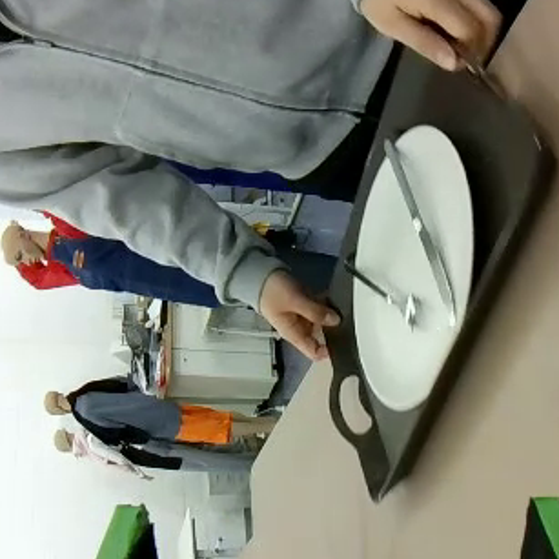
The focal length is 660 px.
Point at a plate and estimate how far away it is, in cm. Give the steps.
Location: (399, 355)
Opposite edges: (393, 408), (433, 128)
Span in the image = sqrt((433 - 393)^2 + (408 - 128)^2) = 283 px
True span: about 25.3 cm
Depth = focal length * true span / span in the image = 660 * 25.3 / 283 = 59.0 cm
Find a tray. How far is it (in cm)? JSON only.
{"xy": [508, 168], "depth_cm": 44.6}
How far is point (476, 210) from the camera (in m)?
0.488
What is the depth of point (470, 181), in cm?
49.5
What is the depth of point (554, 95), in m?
0.426
